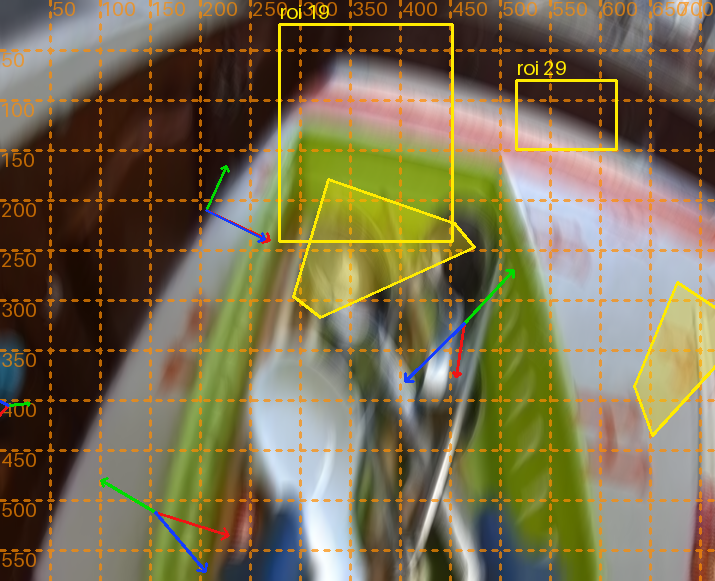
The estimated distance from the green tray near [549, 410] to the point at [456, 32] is eighty-eight centimetres.
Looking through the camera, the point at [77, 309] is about thirty-three centimetres away.
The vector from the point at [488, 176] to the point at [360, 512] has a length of twenty centimetres.
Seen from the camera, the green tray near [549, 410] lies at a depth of fifteen centimetres.
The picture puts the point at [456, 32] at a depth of eighty-three centimetres.
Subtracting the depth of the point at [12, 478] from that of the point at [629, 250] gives nine centimetres.
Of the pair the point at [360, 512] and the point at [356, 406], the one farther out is the point at [356, 406].
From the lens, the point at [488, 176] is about twenty-seven centimetres away.
